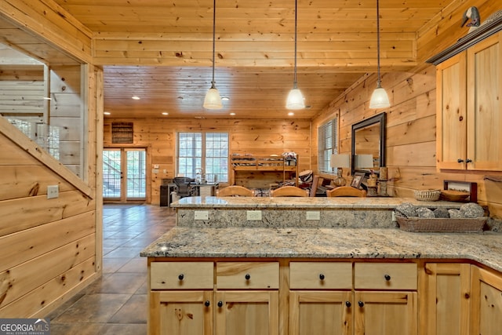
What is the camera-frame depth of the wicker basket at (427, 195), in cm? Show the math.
Edges: (414, 195), (440, 195)
Physical size across the line of sight: about 21.9 cm
Size in pixels = 440 - 414 = 26 px
Focal length: about 240 px
Depth = focal length * physical size / size in pixels = 240 * 21.9 / 26 = 202.2 cm
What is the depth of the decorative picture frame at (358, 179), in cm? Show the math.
Edges: (359, 172), (356, 188)
Physical size across the line of sight: about 23.1 cm
Size in pixels = sqrt((359 - 356)^2 + (188 - 172)^2) = 16 px
Depth = focal length * physical size / size in pixels = 240 * 23.1 / 16 = 346.5 cm
